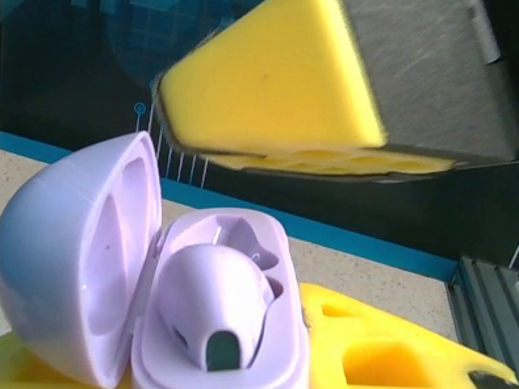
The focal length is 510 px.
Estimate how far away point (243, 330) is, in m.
0.052
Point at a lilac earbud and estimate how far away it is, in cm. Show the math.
Pixel: (214, 293)
Opposite edges: (193, 360), (229, 248)
Size in pixels = sqrt((229 - 193)**2 + (360 - 248)**2) = 118 px
Real size ~ 1.2 cm
Depth = focal length * real size / size in pixels = 510 * 1.2 / 118 = 5.2 cm
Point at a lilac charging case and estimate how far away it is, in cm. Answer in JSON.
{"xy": [80, 254], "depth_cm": 5.1}
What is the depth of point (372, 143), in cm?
8.7
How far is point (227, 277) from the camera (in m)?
0.055
